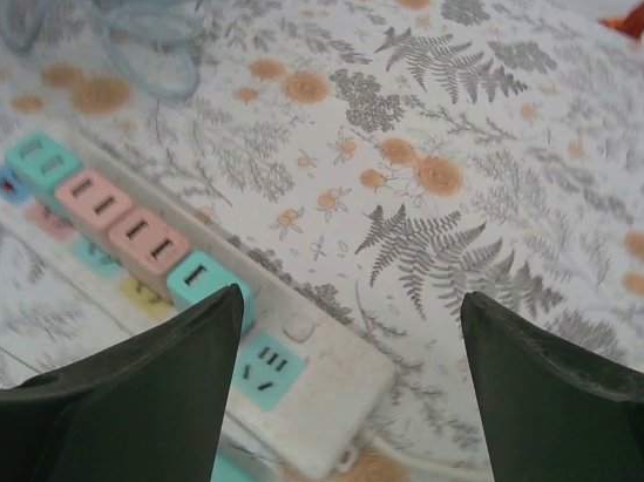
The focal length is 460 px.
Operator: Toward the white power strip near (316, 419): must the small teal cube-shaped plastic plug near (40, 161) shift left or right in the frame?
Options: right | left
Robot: right
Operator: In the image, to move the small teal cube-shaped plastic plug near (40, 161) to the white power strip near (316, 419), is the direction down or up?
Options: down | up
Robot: down
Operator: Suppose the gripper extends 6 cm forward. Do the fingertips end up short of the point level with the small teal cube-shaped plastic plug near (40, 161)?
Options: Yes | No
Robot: Yes
